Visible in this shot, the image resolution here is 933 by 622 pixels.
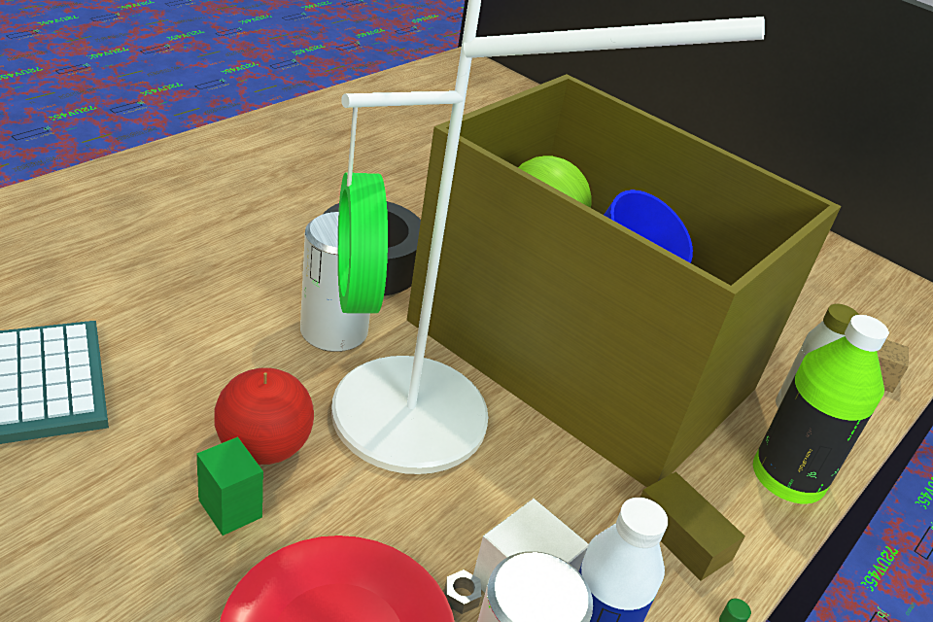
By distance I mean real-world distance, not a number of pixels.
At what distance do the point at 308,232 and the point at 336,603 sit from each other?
325 millimetres

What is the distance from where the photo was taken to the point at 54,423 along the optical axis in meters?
0.76

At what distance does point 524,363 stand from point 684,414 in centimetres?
16.4

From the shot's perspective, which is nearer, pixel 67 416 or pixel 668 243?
pixel 67 416

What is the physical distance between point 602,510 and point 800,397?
0.629ft

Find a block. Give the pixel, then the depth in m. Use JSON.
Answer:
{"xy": [694, 527], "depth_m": 0.749}

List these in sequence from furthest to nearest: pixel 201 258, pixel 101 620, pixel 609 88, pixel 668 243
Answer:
pixel 609 88 → pixel 201 258 → pixel 668 243 → pixel 101 620

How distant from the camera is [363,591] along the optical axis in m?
0.69

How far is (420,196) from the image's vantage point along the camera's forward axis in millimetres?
1136

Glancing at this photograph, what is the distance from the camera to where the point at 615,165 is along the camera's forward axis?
93.9 cm

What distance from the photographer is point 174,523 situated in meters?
0.72

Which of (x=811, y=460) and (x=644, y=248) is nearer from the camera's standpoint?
(x=644, y=248)

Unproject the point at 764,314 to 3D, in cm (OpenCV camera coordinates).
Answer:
(25.4, 0.3, 79.4)

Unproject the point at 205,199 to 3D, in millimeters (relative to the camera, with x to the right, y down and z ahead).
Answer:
(-297, -127, 1063)

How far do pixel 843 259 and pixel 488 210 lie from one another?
58.0cm

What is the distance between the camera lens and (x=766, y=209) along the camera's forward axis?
85.0cm

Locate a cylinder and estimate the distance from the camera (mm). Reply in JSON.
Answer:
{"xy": [736, 611], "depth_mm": 704}

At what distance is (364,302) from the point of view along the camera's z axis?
63.7cm

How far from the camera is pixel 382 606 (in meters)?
0.68
